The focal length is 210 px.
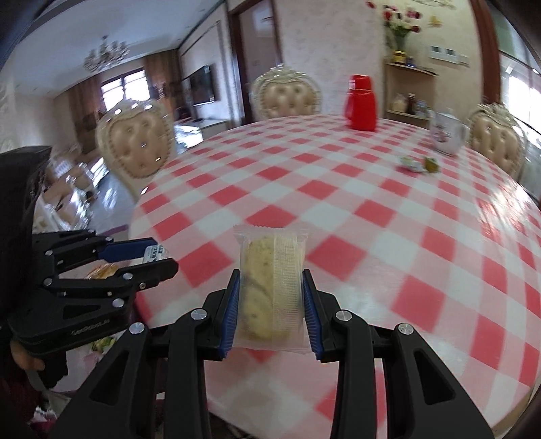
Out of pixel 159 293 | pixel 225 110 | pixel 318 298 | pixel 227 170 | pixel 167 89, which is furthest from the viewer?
pixel 167 89

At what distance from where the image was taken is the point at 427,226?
0.250m

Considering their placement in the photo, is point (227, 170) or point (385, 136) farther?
point (385, 136)

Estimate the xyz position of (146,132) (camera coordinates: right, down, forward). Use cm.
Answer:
(-72.1, -53.3, 95.8)

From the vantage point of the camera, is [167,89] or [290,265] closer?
[290,265]

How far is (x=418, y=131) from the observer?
0.757 m

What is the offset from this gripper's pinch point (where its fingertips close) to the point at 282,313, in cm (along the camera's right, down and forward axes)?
(0.5, 1.4, -1.9)

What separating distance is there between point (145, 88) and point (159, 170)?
440.2cm

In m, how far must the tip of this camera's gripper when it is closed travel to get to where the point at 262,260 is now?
0.016

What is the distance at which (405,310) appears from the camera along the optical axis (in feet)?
0.528

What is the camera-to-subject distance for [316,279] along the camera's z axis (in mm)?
207

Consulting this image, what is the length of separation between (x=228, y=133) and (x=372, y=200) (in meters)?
0.675

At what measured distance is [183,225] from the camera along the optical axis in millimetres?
305

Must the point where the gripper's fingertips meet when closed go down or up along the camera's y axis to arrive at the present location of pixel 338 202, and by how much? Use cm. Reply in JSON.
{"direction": "up", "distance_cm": 7.2}

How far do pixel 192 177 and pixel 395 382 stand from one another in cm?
49.6

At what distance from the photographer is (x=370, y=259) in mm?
220

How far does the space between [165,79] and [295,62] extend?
160.40 inches

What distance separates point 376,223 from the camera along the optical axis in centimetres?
26.8

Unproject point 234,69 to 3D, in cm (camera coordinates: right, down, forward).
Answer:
(-49.5, -208.4, 219.5)

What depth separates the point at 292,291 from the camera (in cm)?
11.8

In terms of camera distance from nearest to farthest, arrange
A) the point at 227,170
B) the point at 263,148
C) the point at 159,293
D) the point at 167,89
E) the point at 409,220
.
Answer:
the point at 159,293
the point at 409,220
the point at 227,170
the point at 263,148
the point at 167,89

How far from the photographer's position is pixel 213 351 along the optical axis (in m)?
0.062

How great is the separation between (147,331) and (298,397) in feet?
0.413

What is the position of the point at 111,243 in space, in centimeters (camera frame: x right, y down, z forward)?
(-13.7, 1.6, 13.9)

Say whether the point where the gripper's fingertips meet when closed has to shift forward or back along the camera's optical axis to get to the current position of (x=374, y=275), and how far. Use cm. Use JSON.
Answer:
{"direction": "forward", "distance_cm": 7.2}

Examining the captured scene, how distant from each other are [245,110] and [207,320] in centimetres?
297.8
